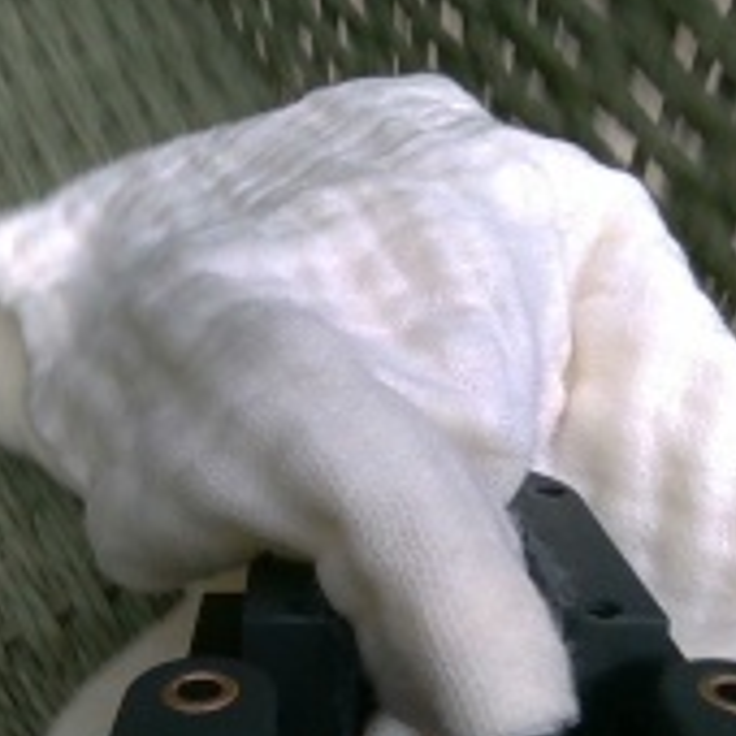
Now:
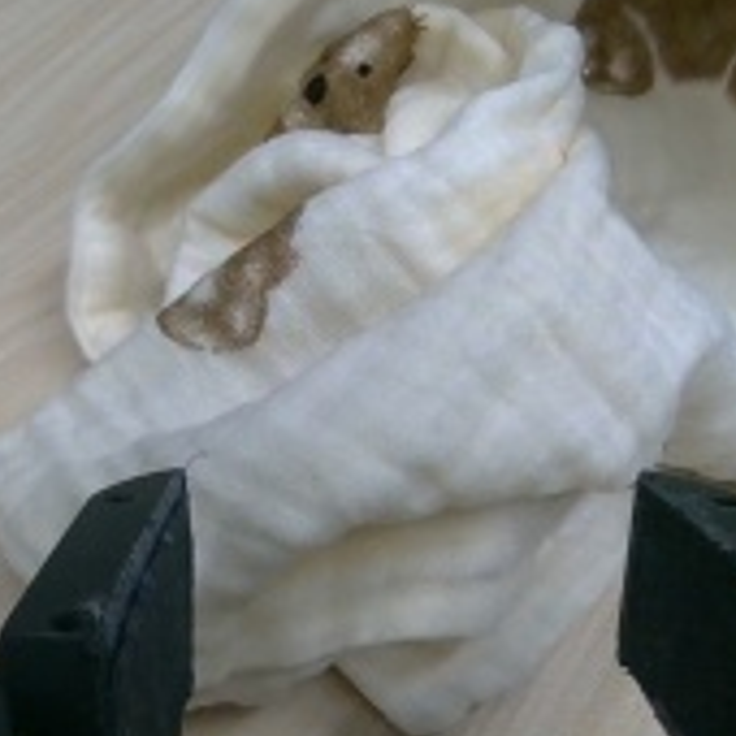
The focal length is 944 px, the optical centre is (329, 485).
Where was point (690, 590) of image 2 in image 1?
on the gripper
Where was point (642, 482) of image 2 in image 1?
on the gripper
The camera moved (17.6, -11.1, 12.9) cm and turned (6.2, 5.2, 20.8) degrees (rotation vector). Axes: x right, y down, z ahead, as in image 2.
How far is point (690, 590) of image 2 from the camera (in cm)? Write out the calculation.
In image 1: it moves with the camera, so can't triangulate
Depth: about 8.6 cm
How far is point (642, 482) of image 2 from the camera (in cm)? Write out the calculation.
In image 1: it moves with the camera, so can't triangulate
Depth: about 9.4 cm
